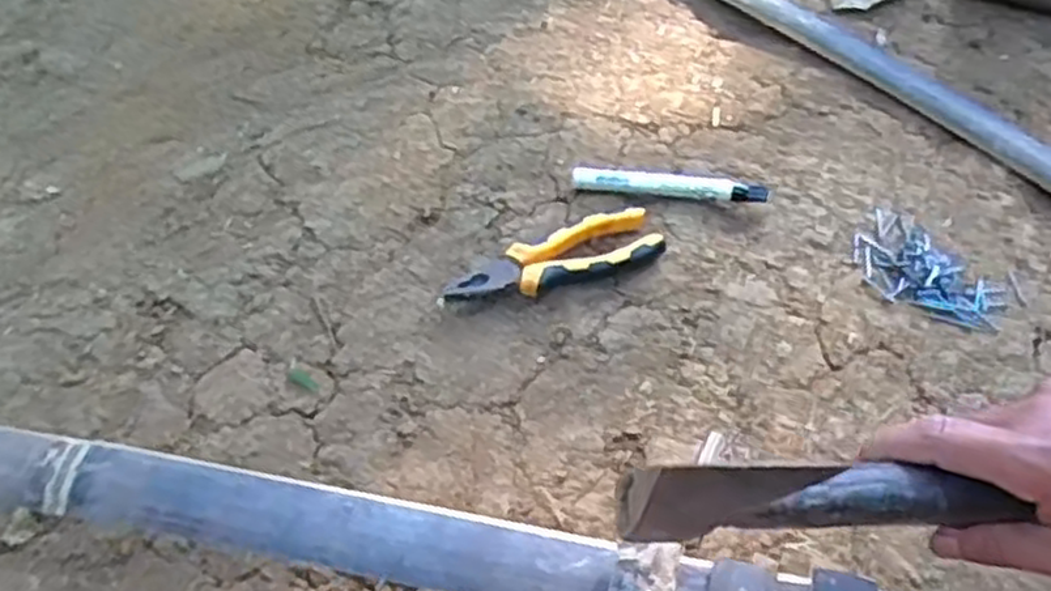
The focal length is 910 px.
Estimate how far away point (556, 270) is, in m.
0.632
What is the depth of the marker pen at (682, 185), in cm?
68.4
